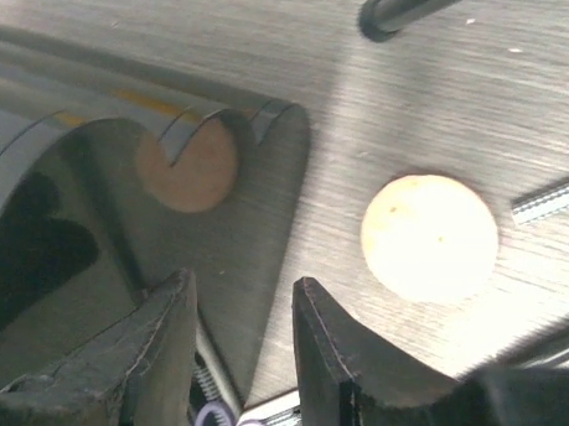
- how far apart the point at 374,51 and the point at 510,212
[a] 9.2 cm
[b] 14.9 cm
- [a]
- how far apart the point at 82,363 and the point at 527,372
[a] 6.7 cm
[b] 13.8 cm
- [a]
- how far apart the point at 246,11 and the point at 396,86
[a] 8.3 cm
[b] 72.4 cm
[c] 17.1 cm
[d] 35.1 cm
- [a]
- As seen in the photo, which lies farther from the camera: the point at 527,372 or the point at 290,1?
[a] the point at 527,372
[b] the point at 290,1
- [b]
- Find the distance between the point at 510,212 and the camera.
[a] 23.7 cm
[b] 49.2 cm
[c] 212.4 cm
[d] 102.2 cm
- [a]
- Depth of the point at 374,51 minus depth of the point at 82,363?
[a] 31.0 cm
[b] 16.3 cm
- [b]
- is the point at 396,86 closer than 10 cm to the camera
[a] Yes
[b] No
- [b]
